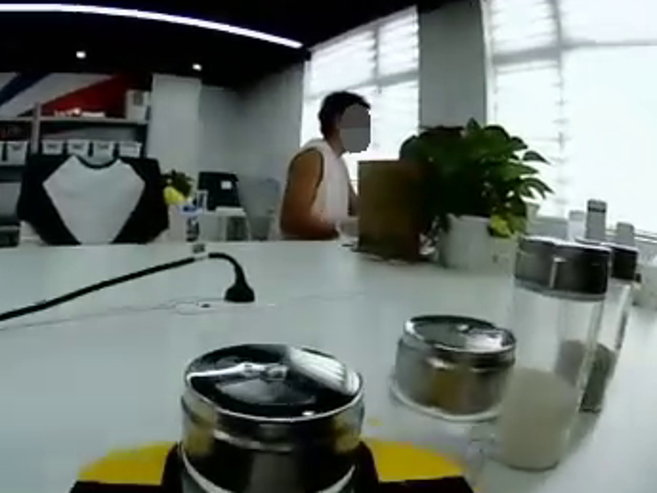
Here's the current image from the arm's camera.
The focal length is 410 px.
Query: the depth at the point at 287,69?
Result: Around 446 cm.
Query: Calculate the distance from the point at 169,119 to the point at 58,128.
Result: Around 141 cm.
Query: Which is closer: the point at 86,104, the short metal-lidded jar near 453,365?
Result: The short metal-lidded jar near 453,365.
